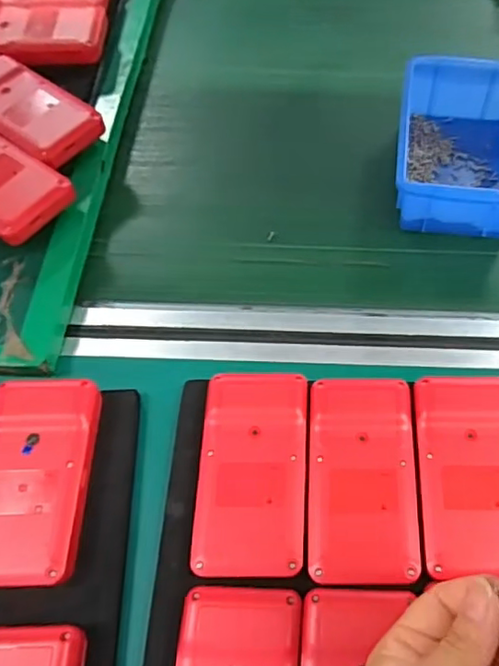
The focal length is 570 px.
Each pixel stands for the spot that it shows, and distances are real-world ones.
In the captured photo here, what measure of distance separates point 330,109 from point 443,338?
27.6 cm

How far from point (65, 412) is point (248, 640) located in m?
0.173

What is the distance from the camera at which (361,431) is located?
13.15 inches

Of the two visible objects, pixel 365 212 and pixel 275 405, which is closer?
pixel 275 405

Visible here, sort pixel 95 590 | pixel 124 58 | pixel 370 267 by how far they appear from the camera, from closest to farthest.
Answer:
pixel 95 590 → pixel 370 267 → pixel 124 58

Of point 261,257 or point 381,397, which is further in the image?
point 261,257

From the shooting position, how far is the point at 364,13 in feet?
2.031

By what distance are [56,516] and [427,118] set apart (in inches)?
16.85

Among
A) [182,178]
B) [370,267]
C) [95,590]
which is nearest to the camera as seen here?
[95,590]

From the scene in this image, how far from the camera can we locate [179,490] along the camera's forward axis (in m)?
0.350

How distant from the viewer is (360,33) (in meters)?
0.608

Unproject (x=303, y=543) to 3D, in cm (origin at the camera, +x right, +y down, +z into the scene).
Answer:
(3.1, 11.8, 31.0)

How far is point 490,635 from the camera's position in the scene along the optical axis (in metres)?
0.211

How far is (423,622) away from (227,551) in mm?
117

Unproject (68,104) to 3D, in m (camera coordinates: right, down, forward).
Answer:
(-0.138, -0.179, 0.488)

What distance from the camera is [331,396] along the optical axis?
0.347 meters

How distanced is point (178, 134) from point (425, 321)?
0.938ft

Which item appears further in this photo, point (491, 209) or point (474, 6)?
point (474, 6)

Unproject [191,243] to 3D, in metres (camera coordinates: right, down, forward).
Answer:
(-0.042, -0.070, 0.469)

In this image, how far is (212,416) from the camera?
35.4 cm

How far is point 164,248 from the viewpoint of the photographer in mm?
470

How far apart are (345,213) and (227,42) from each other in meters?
0.268

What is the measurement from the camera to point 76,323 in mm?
437
